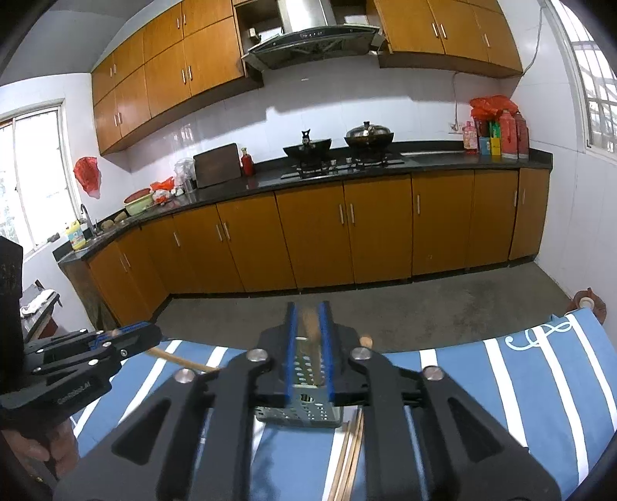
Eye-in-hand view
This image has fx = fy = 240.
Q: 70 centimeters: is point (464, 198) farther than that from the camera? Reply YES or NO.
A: YES
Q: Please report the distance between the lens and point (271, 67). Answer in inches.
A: 53.4 inches
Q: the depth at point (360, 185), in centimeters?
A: 122.7 centimeters
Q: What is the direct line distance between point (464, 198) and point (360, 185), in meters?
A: 0.653 meters
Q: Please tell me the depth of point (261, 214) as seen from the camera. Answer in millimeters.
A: 1371 millimeters
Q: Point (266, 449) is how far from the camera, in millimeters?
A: 246 millimeters
